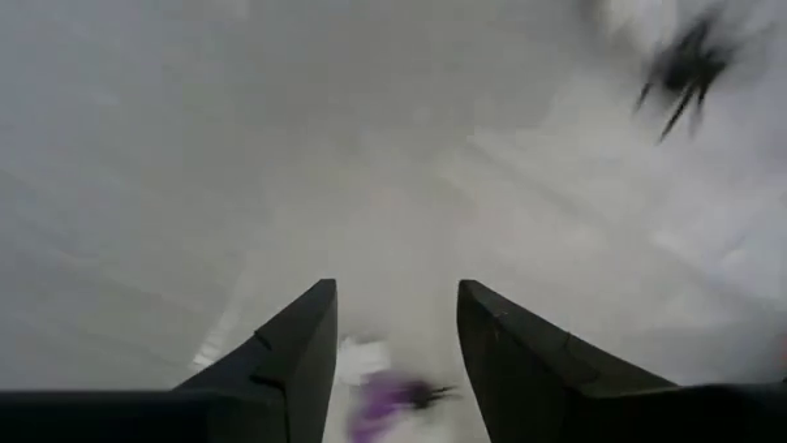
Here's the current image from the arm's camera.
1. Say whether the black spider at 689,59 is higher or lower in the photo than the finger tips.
higher
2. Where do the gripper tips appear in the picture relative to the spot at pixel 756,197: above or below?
below
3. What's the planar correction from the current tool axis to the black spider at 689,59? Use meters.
right: 0.078, then up: 0.060
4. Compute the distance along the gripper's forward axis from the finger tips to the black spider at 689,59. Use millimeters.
30
